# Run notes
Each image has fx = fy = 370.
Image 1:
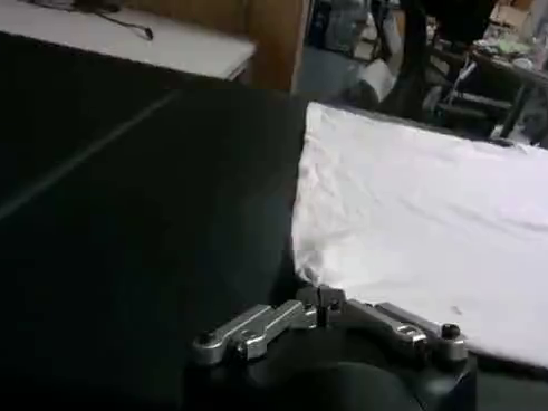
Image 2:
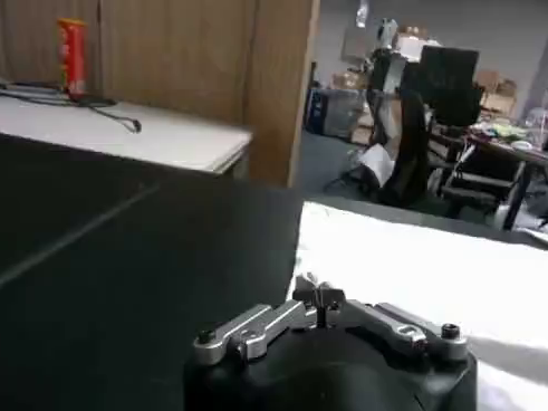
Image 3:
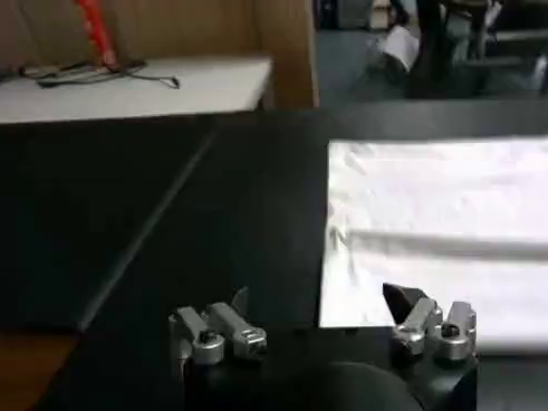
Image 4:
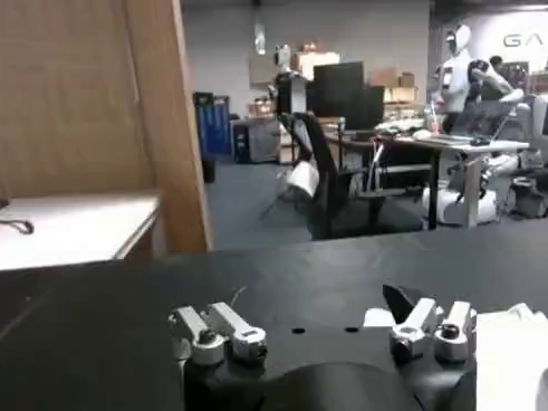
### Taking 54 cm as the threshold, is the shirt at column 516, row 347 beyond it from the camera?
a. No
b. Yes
a

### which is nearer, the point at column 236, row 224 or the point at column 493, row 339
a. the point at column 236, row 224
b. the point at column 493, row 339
b

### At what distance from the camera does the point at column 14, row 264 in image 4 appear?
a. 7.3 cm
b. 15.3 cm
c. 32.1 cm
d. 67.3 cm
d

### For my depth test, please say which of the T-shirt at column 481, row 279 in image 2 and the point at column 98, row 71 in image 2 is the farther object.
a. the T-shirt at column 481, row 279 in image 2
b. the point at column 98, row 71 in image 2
b

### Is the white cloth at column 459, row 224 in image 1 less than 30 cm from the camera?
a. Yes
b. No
b

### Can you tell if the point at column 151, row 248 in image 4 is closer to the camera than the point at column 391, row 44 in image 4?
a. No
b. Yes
b

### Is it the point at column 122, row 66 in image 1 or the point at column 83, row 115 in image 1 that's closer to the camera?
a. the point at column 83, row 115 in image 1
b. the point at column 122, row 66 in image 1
a

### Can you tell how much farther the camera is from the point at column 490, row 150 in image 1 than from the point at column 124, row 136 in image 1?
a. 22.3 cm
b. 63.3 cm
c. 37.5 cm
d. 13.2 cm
d

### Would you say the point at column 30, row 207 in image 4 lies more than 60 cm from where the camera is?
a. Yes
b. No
a

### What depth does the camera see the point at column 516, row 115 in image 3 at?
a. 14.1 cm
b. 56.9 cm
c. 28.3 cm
b

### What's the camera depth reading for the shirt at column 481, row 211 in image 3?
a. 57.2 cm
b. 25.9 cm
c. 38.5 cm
c

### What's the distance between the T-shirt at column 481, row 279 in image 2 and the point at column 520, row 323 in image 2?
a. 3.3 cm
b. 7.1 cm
b

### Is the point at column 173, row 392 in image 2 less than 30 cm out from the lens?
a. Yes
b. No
a

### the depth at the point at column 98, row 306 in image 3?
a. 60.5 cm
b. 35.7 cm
b

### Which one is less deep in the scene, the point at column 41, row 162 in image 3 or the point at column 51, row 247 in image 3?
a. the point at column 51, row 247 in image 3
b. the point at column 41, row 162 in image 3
a

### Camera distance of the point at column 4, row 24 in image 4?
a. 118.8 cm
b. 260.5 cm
a

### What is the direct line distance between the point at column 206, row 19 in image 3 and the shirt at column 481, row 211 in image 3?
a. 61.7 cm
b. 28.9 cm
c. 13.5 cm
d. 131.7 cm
d

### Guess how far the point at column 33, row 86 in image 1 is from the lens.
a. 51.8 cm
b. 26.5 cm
a

